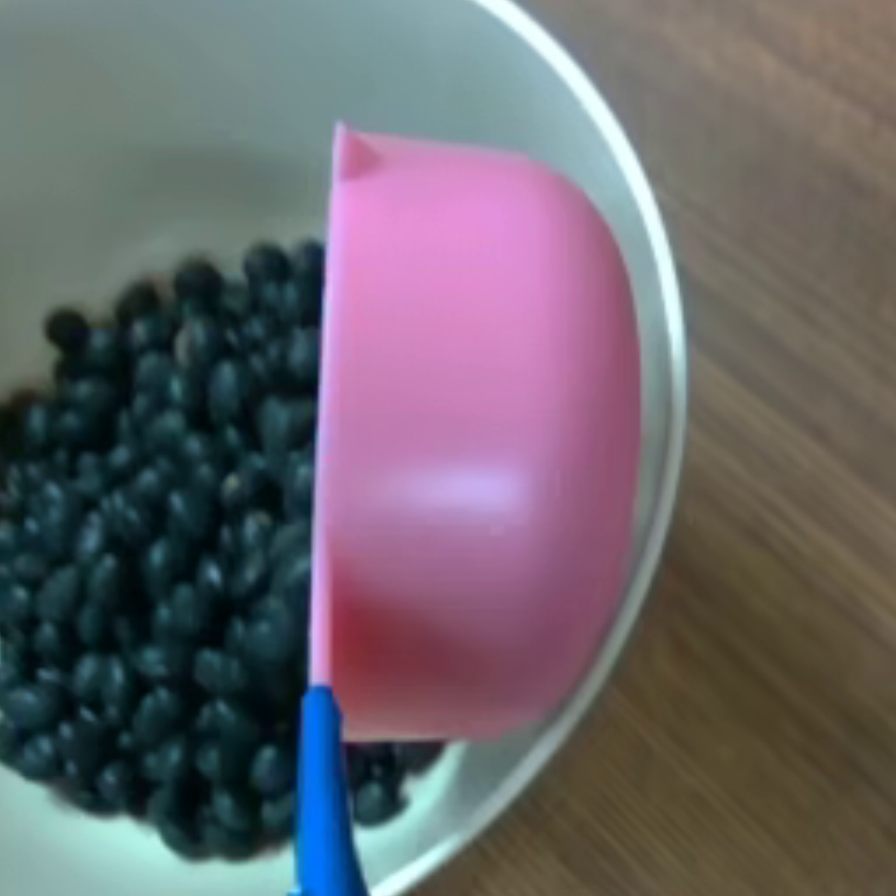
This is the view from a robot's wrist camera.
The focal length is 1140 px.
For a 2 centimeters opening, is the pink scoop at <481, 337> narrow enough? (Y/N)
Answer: N
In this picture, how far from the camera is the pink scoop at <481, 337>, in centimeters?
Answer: The depth is 12.2 centimeters.
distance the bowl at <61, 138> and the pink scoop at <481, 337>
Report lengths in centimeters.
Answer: Best guess: 13.0 centimeters.
